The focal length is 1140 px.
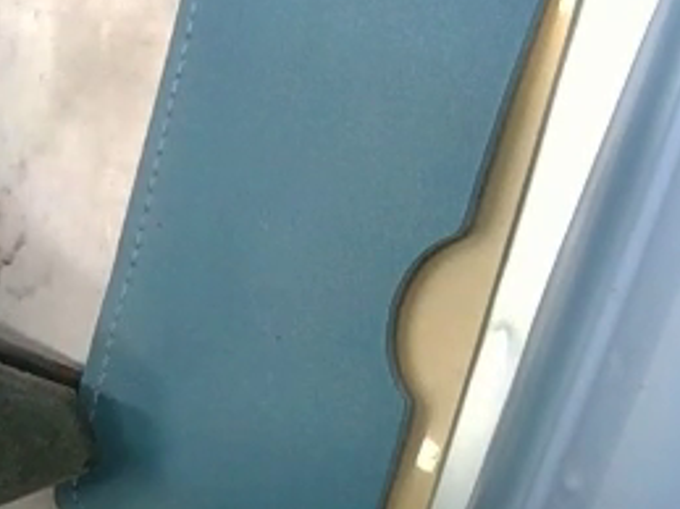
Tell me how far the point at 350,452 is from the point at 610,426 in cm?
3.3

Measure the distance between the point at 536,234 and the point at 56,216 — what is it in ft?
0.322

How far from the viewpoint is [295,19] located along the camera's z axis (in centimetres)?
16.7

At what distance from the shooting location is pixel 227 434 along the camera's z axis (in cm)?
16.5

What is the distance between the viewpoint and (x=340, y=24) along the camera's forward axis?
0.162 metres

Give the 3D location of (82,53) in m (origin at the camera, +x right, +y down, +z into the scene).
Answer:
(-0.047, -0.036, 0.208)

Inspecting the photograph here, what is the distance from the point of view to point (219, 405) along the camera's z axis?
0.167 metres

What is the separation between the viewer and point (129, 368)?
178 millimetres

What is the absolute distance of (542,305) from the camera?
14.2 centimetres

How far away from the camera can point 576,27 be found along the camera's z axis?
0.468 ft

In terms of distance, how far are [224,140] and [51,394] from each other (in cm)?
4.6

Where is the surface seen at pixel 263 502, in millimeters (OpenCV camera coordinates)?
(-11, 35, 161)

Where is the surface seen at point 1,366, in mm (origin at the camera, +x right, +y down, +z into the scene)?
(-52, 17, 168)

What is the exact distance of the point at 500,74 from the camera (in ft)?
0.479

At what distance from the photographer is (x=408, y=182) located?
0.152m

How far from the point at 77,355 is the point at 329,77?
0.071m
